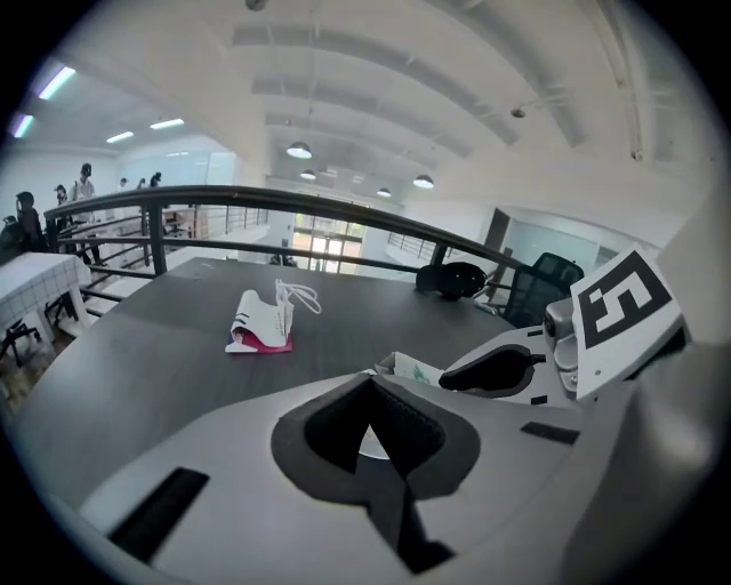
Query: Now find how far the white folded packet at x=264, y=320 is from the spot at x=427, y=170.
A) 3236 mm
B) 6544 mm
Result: B
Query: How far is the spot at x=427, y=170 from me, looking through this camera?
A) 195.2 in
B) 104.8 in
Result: A
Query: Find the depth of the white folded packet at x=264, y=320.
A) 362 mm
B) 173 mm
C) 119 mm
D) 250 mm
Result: D
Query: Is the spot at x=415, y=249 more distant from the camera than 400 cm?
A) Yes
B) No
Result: A
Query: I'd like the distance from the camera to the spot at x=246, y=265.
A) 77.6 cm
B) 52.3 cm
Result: B
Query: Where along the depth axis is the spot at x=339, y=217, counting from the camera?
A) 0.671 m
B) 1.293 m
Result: A
